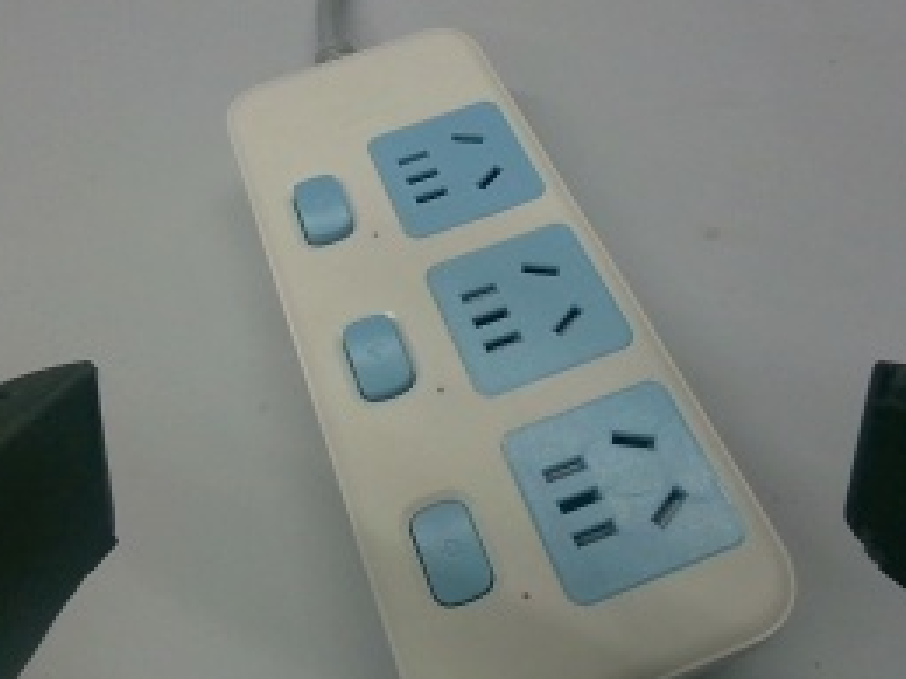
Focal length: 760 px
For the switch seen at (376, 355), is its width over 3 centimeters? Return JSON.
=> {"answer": false}
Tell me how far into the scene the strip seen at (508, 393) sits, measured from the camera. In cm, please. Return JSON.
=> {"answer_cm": 15.1}
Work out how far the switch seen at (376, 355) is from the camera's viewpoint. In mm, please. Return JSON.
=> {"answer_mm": 156}
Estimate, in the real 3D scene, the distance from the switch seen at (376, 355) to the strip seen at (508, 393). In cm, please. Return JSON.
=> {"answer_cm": 2.8}
